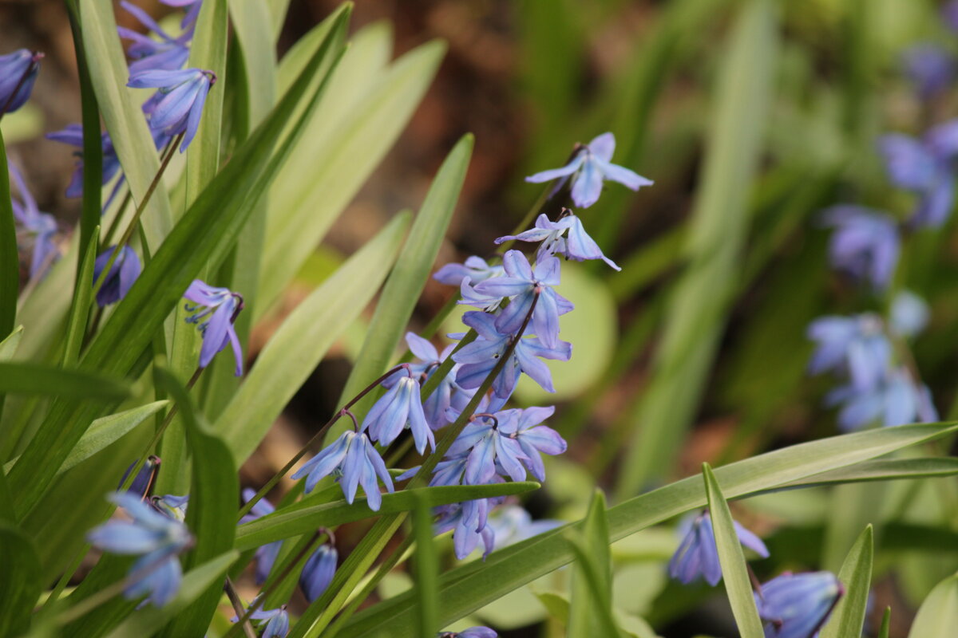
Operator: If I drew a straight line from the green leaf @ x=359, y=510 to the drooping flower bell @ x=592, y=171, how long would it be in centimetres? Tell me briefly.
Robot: Looks like 8.4 centimetres.
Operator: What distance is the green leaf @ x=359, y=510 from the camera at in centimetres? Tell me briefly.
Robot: Roughly 23.7 centimetres.
